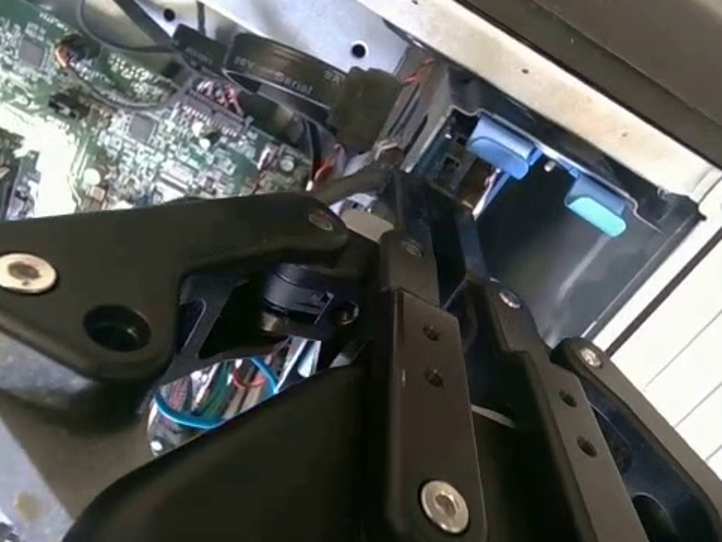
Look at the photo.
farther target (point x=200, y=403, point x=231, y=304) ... point x=200, y=403
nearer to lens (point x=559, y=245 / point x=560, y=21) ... point x=560, y=21
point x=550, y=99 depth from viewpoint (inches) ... 5.1
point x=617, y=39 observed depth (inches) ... 4.7
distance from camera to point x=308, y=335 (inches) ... 4.4
